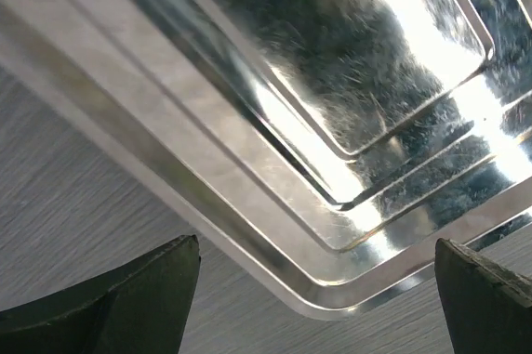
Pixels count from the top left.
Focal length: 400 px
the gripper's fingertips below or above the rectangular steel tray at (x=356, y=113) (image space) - below
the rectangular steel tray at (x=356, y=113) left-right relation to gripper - right
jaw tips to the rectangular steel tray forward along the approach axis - 3 inches
